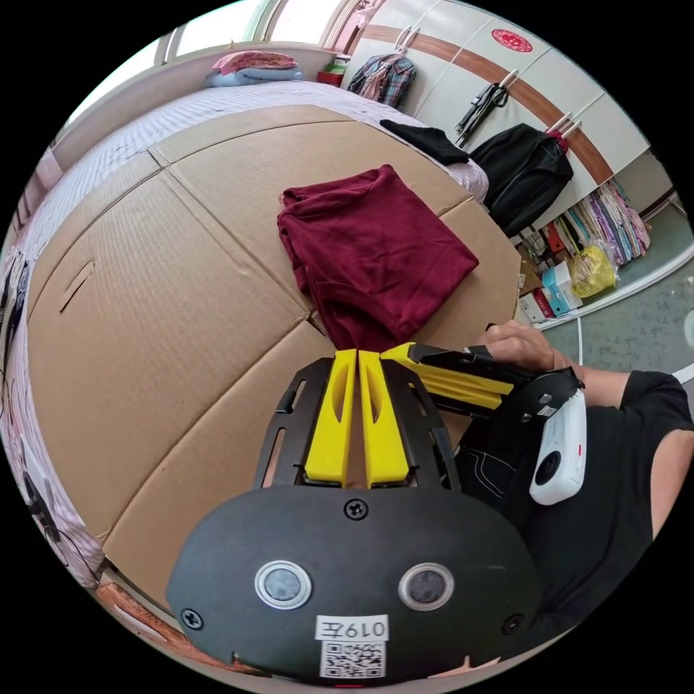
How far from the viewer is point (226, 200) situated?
246mm

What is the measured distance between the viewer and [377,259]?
0.855 ft

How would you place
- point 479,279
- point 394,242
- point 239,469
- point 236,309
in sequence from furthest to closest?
point 479,279 > point 394,242 > point 236,309 > point 239,469

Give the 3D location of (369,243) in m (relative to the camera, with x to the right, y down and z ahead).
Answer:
(0.026, -0.151, 0.262)

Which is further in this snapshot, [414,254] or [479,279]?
[479,279]

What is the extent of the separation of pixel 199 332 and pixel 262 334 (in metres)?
0.076

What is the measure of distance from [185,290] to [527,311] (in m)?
2.349

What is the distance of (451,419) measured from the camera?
0.883ft

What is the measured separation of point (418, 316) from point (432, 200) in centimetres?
38.9

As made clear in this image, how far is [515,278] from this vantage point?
17.66 inches

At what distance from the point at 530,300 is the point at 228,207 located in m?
2.295

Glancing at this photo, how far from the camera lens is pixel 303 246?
23.1cm

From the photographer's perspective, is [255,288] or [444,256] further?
[444,256]

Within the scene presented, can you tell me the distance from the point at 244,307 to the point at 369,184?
29.9cm

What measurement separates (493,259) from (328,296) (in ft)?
1.567

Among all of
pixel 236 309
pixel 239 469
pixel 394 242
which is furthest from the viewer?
pixel 394 242

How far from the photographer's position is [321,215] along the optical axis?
0.251m

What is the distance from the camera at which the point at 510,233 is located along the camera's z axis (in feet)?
4.187

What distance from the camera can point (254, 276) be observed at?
23.0cm

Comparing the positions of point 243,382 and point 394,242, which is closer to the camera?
point 243,382

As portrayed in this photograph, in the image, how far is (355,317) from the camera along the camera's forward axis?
0.242 metres

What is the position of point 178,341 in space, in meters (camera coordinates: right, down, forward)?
(-0.199, -0.012, 0.184)

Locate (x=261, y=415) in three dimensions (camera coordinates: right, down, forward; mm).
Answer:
(-94, 66, 196)
